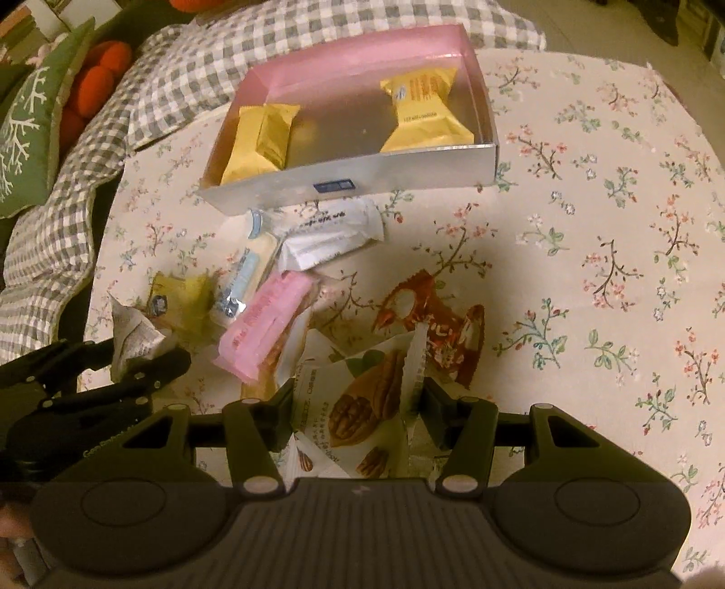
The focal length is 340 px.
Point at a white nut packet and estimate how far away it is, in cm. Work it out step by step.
Location: (353, 407)
Edge pixels: (295, 387), (417, 405)
Span in pixels = √((417 - 295)² + (405 - 387)²) = 123 px
Real span ≈ 4.4 cm
Depth = focal length × real span / span in pixels = 340 × 4.4 / 123 = 12.2 cm
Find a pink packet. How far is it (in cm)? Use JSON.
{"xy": [250, 338], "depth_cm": 21.8}
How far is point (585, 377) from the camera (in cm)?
17.9
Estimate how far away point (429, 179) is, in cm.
23.6
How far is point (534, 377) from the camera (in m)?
0.190
